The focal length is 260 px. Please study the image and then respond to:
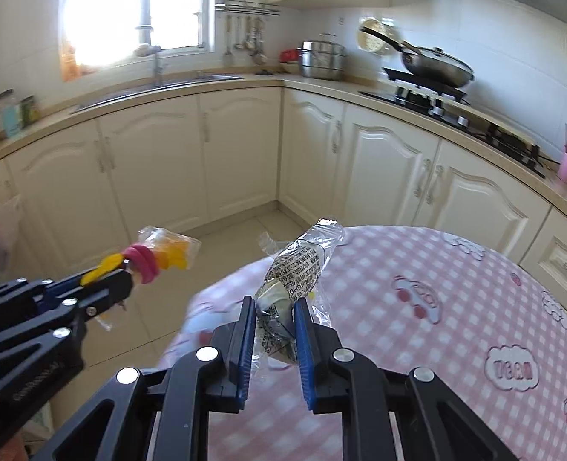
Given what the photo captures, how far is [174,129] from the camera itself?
96.7 cm

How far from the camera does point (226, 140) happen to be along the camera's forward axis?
115.0 centimetres

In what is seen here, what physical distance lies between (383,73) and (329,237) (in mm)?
1511

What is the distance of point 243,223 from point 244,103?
2.217 ft

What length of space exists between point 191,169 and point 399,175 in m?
0.869

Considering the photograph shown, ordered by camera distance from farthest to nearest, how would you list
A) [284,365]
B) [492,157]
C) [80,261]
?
1. [80,261]
2. [492,157]
3. [284,365]

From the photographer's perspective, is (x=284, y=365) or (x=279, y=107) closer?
(x=284, y=365)

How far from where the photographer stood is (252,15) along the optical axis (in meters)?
1.307

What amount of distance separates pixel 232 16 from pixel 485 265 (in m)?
1.817

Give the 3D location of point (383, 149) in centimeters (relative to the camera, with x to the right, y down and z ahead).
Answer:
(36.0, -29.2, 87.1)

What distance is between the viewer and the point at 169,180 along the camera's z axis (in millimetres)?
1082

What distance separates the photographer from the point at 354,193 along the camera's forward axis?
106.7cm

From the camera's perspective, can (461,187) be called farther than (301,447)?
Yes

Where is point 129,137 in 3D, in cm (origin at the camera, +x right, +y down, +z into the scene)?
(-59.9, -37.2, 86.2)

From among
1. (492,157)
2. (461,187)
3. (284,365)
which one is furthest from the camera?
(461,187)

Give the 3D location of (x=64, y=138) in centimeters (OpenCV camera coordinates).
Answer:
(-80.4, -35.4, 68.1)

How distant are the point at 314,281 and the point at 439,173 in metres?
0.786

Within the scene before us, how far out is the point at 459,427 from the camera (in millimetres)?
43

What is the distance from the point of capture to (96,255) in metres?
1.015

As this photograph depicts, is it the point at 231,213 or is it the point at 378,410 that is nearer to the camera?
the point at 378,410

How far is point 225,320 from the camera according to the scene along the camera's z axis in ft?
0.710

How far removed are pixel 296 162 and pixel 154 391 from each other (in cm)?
131.0

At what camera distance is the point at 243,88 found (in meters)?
1.054
